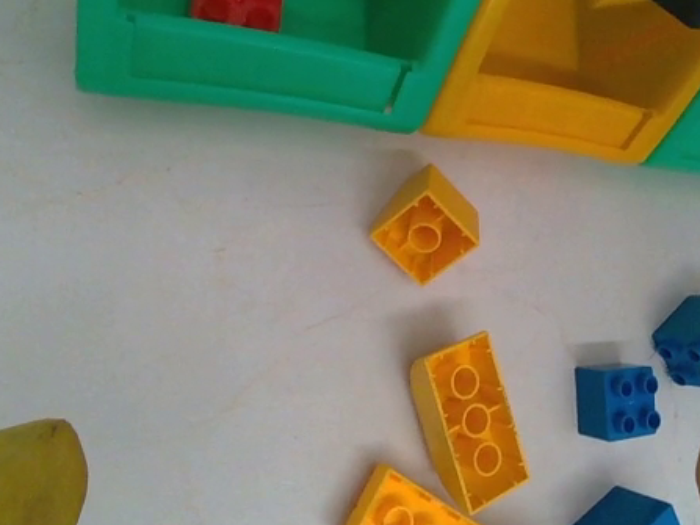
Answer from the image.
Prompt: Which border of the frame, right or left, lies furthest from the yellow brick @ column 461, row 398?
Response: left

Prompt: With col = int(2 * x / width), which index would the yellow brick @ column 461, row 398 get, column 1 or column 0?
Response: column 1

